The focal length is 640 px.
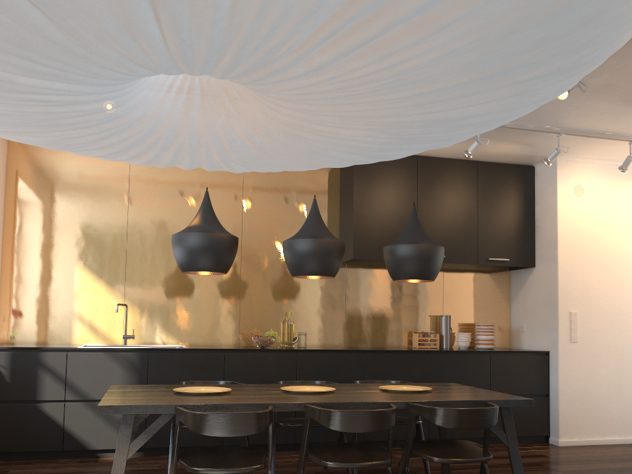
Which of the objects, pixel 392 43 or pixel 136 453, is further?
pixel 136 453

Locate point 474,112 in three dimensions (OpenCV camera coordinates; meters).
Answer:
(0.27, -0.21, 1.10)

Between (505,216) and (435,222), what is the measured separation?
0.78 m

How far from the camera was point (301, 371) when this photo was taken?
555 cm

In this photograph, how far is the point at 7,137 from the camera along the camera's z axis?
1323mm

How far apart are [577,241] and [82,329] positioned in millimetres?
4770

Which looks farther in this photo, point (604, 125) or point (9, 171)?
point (9, 171)

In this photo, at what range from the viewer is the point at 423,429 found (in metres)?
5.76

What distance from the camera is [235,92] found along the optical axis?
1.15 metres

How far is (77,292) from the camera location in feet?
19.2

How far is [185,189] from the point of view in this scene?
20.4ft

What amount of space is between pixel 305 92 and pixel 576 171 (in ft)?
19.6

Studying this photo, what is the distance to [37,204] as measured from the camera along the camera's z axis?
586cm

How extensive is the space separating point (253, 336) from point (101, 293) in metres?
1.47

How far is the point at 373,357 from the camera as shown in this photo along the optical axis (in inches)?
225

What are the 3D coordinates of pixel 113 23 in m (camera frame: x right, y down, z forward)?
(-0.24, -0.25, 0.76)

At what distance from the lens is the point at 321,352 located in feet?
18.5

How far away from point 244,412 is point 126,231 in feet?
11.1

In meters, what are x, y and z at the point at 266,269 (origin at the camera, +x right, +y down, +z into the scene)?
(-0.48, 0.32, 6.30)

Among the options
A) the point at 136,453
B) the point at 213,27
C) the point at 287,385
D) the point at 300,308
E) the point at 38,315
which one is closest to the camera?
the point at 213,27

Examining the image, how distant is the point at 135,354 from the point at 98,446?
78cm

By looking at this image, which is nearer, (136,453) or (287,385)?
(287,385)

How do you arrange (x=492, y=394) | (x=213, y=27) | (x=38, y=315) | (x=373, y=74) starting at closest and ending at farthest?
1. (x=213, y=27)
2. (x=373, y=74)
3. (x=492, y=394)
4. (x=38, y=315)
